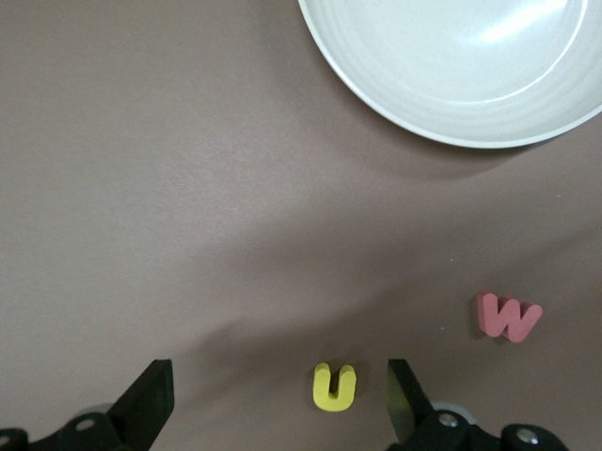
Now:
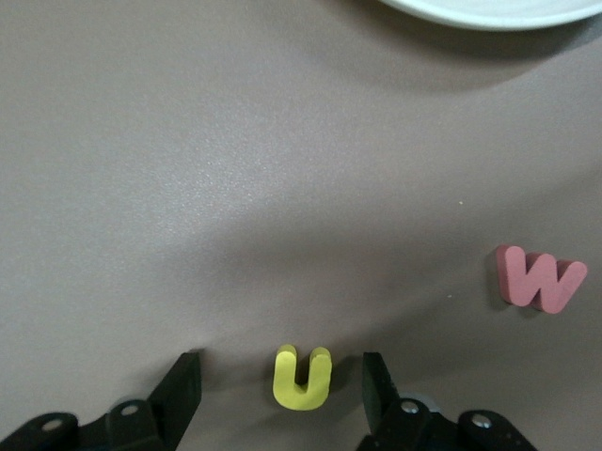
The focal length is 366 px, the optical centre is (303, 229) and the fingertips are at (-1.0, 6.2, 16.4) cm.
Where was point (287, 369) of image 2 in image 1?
[323, 381]
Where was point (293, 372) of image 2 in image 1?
[328, 383]
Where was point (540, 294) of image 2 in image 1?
[508, 328]
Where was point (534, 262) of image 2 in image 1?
[504, 305]
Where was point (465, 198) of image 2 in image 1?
[454, 257]
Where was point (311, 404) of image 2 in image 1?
[341, 407]
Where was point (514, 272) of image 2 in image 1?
[489, 312]
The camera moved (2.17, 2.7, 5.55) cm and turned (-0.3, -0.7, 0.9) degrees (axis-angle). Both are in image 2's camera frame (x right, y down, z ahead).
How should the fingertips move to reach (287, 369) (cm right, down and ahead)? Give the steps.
In image 1: (323, 381)
Lens distortion: small
With the camera's turn undone = (323, 381) rotated by (0.3, 0.7, -0.9) degrees = (330, 379)
Disparity in x = 330 − 287 = 43 px
Pixels from centre = 330 − 303 = 27 px
Depth = (focal length × move right − pixels from centre × move ahead) / disparity = (366 × 2.17 − 27 × 5.55) / 43 = (794.22 − 149.85) / 43 = 644.37 / 43 = 15.0 cm
Right of the camera = (x − centre x) × depth / focal length = (287 − 303) × 15.0 / 366 = -0.7 cm
Down from the camera = (y − centre y) × depth / focal length = (369 − 229) × 15.0 / 366 = 5.7 cm
From the fingertips = (right, down, depth) − fingertips = (-0.7, 5.7, 15.0) − (-1.0, 6.2, 16.4) = (0.3, -0.5, -1.4) cm
Between the fingers? yes
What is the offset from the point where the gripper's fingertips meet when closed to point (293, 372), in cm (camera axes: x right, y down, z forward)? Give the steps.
In image 1: (328, 383)
Lens distortion: small
With the camera's turn undone = (328, 383) rotated by (0.3, 0.7, -0.9) degrees = (335, 380)
Disparity in x = 335 − 293 = 42 px
Pixels from centre = 335 − 303 = 32 px
Depth = (focal length × move right − pixels from centre × move ahead) / disparity = (366 × 2.17 − 32 × 5.55) / 42 = (794.22 − 177.6) / 42 = 616.62 / 42 = 14.7 cm
Right of the camera = (x − centre x) × depth / focal length = (293 − 303) × 14.7 / 366 = -0.4 cm
Down from the camera = (y − centre y) × depth / focal length = (372 − 229) × 14.7 / 366 = 5.7 cm
From the fingertips = (right, down, depth) − fingertips = (-0.4, 5.7, 14.7) − (-1.0, 6.2, 16.4) = (0.6, -0.5, -1.7) cm
Between the fingers? yes
